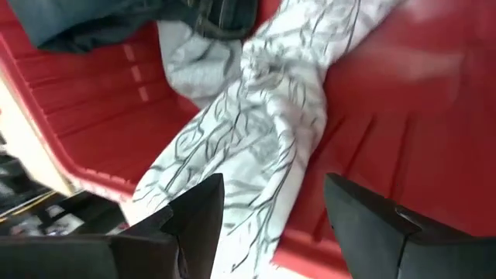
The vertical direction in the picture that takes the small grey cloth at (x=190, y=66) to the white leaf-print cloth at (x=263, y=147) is down.
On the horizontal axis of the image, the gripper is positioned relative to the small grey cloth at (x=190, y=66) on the right.
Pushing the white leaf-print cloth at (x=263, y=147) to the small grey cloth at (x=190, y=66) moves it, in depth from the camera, farther
